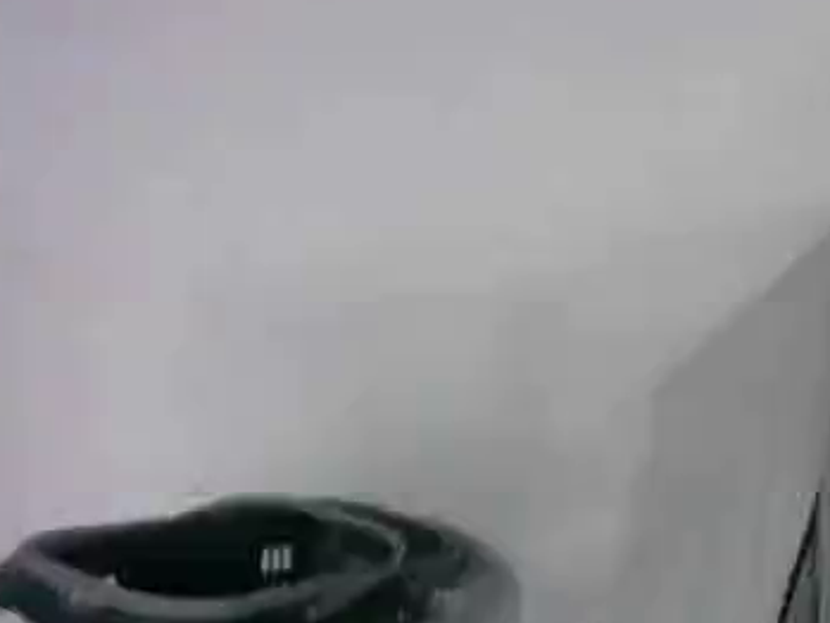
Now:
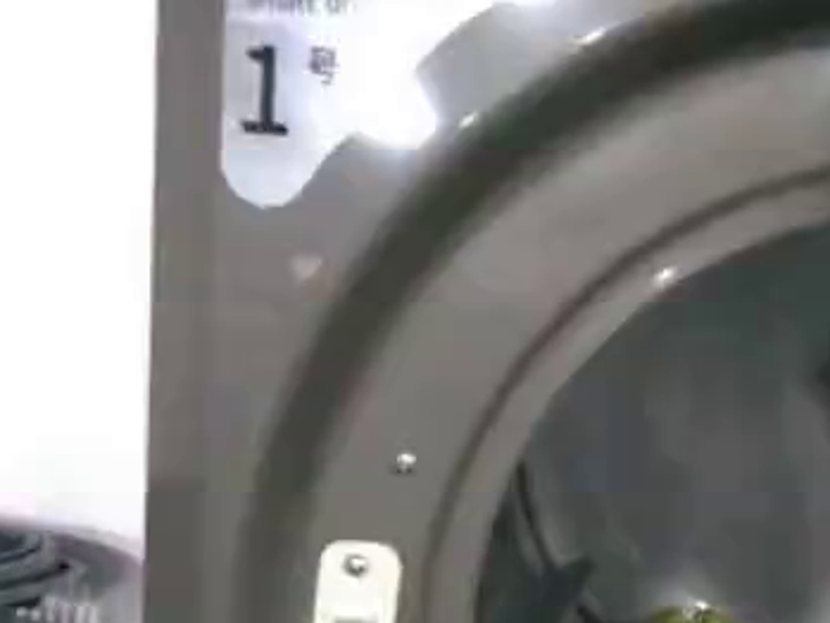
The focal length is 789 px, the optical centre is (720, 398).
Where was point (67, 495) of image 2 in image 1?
[451, 502]
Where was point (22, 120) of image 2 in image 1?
[462, 201]
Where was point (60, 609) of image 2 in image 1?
[439, 595]
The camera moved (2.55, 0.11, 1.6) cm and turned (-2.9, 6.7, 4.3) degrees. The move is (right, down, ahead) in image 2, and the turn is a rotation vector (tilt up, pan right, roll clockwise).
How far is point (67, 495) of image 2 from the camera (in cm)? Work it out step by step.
Same point in image 1: (451, 502)
Lens distortion: small
With the camera's turn undone = (451, 502) rotated by (2.9, -6.7, -4.3) degrees = (353, 490)
Disparity in x = 353 - 67 = 286 px
Pixels from centre = 353 - 720 = -367 px
Depth = (focal length * move right - pixels from centre * move ahead) / disparity = (789 * 2.55 - (-367) * 1.6) / 286 = (2011.95 - (-587.2)) / 286 = 2599.15 / 286 = 9.1 cm
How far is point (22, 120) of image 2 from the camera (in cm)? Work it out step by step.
Same point in image 1: (462, 201)
Lens distortion: small
With the camera's turn undone = (462, 201) rotated by (2.9, -6.7, -4.3) degrees = (334, 172)
Disparity in x = 334 - 22 = 312 px
Pixels from centre = 334 - 720 = -386 px
Depth = (focal length * move right - pixels from centre * move ahead) / disparity = (789 * 2.55 - (-386) * 1.6) / 312 = (2011.95 - (-617.6)) / 312 = 2629.55 / 312 = 8.4 cm
